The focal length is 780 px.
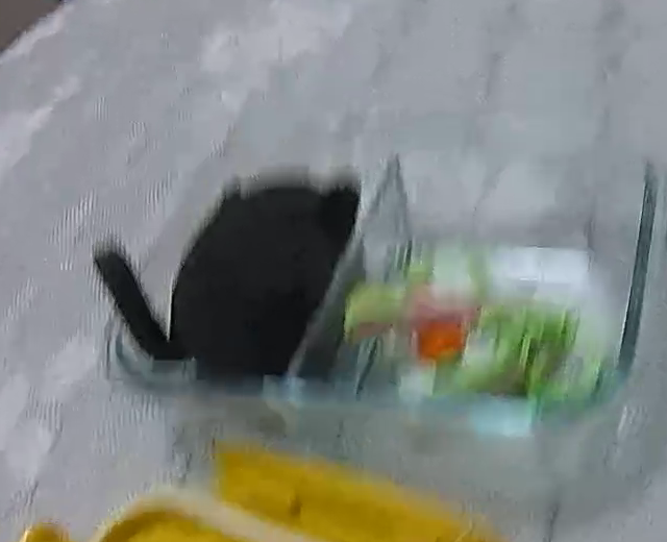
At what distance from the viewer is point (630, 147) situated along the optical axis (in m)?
0.360

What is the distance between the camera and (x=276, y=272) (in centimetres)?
27.7

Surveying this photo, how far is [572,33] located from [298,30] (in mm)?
201

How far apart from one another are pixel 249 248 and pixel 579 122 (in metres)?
0.199

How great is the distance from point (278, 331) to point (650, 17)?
34.4 centimetres

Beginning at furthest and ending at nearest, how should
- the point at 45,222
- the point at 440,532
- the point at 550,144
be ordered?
the point at 45,222 > the point at 550,144 > the point at 440,532

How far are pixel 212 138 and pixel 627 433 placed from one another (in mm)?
320

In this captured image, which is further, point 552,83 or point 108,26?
point 108,26

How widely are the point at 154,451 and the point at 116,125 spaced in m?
0.302

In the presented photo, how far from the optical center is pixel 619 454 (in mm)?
242

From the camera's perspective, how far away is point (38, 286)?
41.9 cm

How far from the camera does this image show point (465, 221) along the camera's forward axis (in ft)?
1.152

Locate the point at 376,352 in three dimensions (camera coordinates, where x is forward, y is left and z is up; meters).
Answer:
(0.276, -0.015, -0.029)

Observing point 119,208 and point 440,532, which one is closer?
point 440,532

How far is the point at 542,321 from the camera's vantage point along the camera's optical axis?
0.265 metres

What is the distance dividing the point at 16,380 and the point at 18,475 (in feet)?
0.201

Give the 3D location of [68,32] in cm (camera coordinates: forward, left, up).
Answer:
(74.6, 27.8, 25.3)

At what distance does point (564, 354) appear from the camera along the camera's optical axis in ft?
0.854

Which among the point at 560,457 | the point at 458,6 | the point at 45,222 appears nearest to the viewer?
the point at 560,457

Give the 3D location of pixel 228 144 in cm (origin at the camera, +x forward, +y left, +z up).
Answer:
(46.3, 6.4, 7.7)

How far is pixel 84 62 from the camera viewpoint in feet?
2.170

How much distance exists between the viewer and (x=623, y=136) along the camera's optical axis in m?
0.369

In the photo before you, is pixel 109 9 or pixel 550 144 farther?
pixel 109 9
